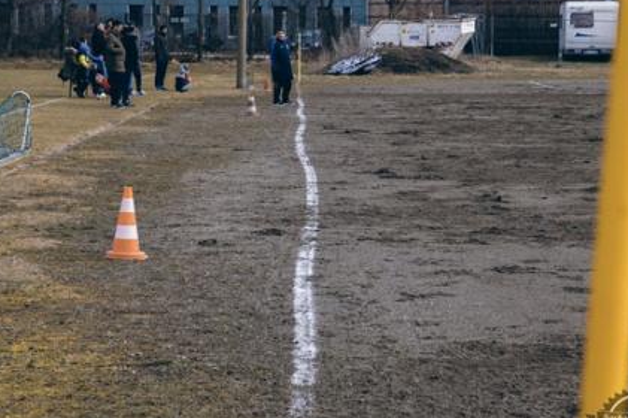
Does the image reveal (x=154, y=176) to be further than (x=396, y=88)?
No

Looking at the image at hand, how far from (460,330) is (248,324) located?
1.20 m

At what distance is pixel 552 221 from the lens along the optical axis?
46.0ft

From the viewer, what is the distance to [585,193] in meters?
16.5

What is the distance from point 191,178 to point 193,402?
1113cm

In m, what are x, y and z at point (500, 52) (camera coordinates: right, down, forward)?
(9.13, -7.63, 78.75)

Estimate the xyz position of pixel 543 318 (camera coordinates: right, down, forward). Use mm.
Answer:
(1340, 640, 9413)

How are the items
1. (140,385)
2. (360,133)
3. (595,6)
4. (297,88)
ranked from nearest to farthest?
1. (140,385)
2. (360,133)
3. (297,88)
4. (595,6)

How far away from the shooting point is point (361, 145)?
2350cm

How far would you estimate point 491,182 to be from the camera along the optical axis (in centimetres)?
1763

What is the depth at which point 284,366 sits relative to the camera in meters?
8.05

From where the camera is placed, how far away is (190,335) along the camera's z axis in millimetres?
8920

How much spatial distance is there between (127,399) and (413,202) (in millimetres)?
8544

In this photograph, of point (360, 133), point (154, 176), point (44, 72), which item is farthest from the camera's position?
point (44, 72)

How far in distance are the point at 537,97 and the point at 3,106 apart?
20877 mm

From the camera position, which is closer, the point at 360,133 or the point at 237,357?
the point at 237,357

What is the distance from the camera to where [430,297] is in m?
10.2

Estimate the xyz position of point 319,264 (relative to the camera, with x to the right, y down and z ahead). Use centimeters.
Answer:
(4, 40, 1149)

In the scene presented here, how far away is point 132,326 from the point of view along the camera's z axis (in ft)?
30.2

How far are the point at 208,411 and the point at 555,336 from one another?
249 centimetres

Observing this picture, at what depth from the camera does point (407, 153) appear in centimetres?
2198

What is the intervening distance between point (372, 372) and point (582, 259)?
4.31m
